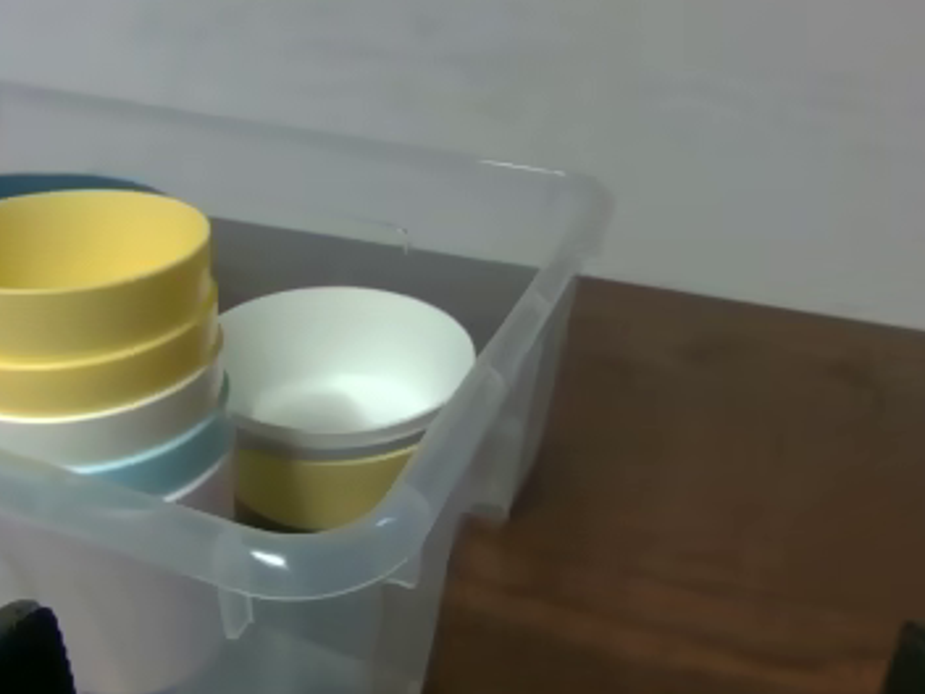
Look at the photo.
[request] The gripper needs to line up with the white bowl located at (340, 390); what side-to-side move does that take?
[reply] Left: 58 millimeters
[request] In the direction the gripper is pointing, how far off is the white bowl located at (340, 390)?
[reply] 278 millimeters
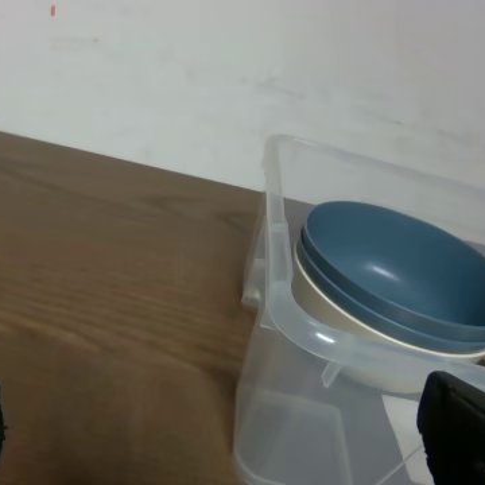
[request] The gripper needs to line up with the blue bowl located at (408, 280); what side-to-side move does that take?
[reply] Right: 186 millimeters
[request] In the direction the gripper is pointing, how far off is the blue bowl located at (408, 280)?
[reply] 267 millimeters
